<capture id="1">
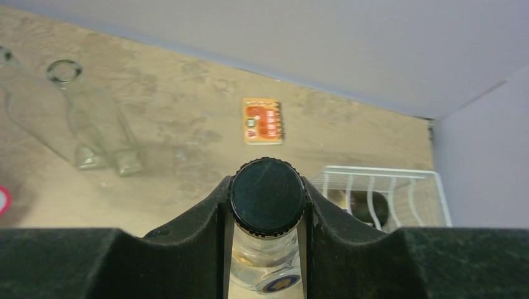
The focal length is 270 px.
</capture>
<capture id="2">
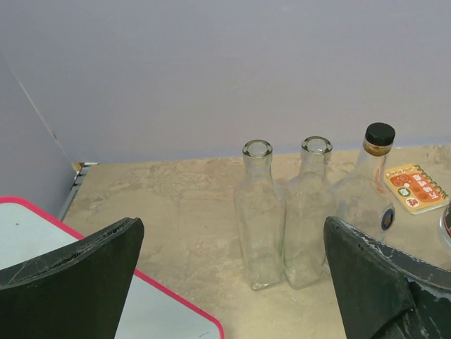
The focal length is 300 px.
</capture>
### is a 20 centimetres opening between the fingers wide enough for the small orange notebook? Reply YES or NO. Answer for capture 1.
YES

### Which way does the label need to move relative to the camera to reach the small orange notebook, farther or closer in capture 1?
farther

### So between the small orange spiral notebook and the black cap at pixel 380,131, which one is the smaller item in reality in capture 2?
black cap

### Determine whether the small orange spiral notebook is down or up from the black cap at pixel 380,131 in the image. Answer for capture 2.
down

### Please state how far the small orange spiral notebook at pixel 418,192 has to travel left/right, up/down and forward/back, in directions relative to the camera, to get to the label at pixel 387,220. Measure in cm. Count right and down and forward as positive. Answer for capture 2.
-14.7, 2.2, -19.2

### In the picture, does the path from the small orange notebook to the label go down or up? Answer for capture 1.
down

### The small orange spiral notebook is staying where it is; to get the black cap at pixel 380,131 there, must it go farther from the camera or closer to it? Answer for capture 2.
farther

